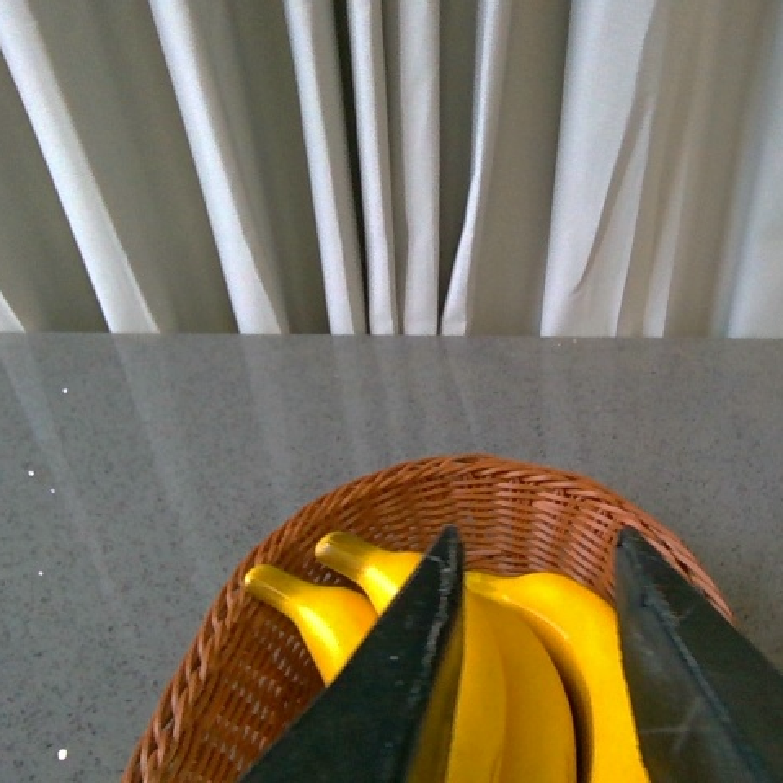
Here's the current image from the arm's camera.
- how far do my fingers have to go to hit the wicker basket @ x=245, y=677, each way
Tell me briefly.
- Roughly 119 mm left, 190 mm down and 116 mm forward.
